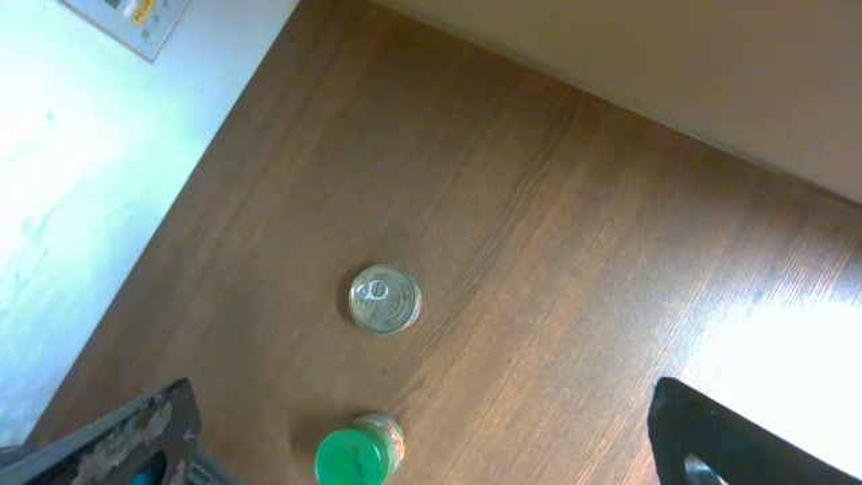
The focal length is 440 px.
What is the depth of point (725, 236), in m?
0.44
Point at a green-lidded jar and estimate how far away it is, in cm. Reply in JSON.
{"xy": [360, 451], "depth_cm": 39.9}
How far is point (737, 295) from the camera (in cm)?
42.9
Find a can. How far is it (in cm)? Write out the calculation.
Pixel: (384, 288)
Edges: (349, 299), (420, 299)
Apparent size = 420 - 349 = 71 px
Real size ≈ 7.9 cm
Depth = focal length · real size / apparent size = 440 · 7.9 / 71 = 49.0 cm
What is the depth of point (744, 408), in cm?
41.1
